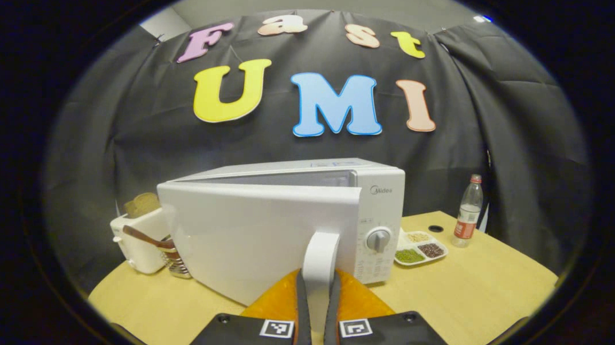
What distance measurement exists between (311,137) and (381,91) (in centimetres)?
40.4

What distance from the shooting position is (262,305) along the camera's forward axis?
75 millimetres

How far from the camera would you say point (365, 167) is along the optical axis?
0.281m

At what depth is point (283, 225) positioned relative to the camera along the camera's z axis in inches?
5.51

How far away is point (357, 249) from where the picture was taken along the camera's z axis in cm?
27.7

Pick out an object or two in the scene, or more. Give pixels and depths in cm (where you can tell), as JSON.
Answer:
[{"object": "round dial", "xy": [378, 239], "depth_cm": 26.5}, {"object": "pale wood worktop", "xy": [483, 288]}, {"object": "white door handle", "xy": [320, 259], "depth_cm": 11.0}]

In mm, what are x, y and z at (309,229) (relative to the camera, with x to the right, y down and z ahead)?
(1, 49, 133)

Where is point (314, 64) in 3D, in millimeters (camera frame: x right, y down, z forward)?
(25, -535, 664)

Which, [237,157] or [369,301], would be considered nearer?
[369,301]

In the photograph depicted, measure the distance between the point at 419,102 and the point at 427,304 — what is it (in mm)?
903

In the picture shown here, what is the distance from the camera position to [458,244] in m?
0.359

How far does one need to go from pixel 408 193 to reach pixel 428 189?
113mm

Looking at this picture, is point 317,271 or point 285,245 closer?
point 317,271

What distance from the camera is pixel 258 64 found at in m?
0.646

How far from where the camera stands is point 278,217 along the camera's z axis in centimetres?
14.1

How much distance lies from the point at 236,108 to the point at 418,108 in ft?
2.618

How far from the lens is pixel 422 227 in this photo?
1.753ft
